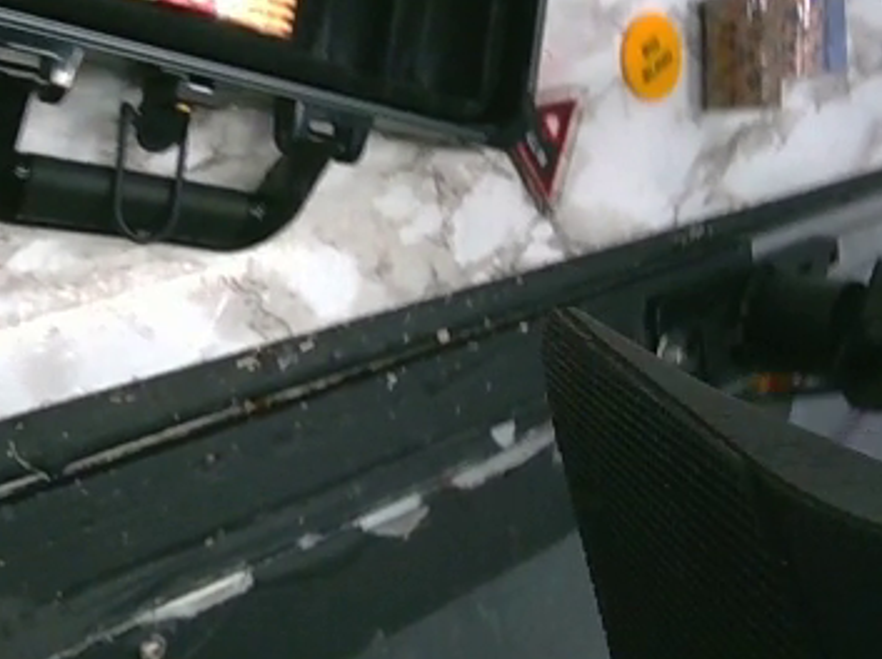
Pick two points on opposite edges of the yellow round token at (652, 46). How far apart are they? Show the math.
Physical size ≈ 4.7 cm
Edge pixels: (652, 13), (652, 98)
Size in the image = 98 - 13 = 85 px
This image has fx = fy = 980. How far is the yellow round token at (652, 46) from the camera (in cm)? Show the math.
Distance from the camera = focal length · physical size / size in the image = 980 · 4.7 / 85 = 54.2 cm
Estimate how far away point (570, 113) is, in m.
0.501
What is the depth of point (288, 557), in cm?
42.0
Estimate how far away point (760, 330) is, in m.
0.578
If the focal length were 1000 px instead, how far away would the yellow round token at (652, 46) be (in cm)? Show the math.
Distance from the camera = focal length · physical size / size in the image = 1000 · 4.7 / 85 = 55.3 cm
